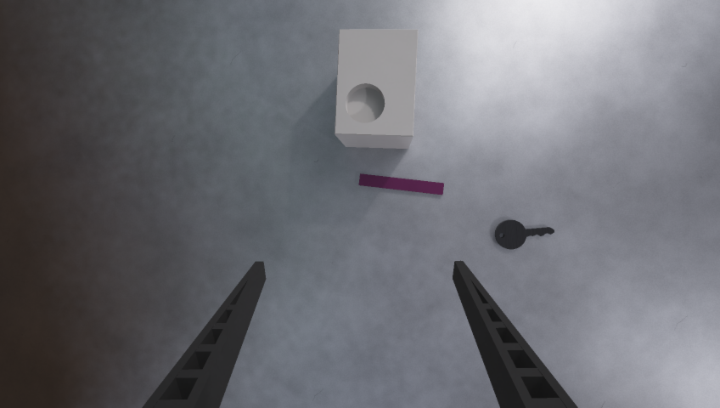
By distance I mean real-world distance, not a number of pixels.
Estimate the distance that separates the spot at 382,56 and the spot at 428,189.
114 millimeters

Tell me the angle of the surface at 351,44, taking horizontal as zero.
0°

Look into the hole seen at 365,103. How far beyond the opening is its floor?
10 millimeters

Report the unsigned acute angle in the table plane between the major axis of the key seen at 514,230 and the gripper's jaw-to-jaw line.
23°

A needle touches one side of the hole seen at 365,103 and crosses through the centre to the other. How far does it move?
27 millimeters

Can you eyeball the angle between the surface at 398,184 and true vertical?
90°

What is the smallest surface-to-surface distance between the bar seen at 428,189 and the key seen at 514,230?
53 millimeters

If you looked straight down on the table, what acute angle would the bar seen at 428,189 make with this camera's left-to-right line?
7°

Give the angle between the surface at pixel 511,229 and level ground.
0°

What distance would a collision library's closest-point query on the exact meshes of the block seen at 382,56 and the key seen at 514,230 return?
100 millimeters

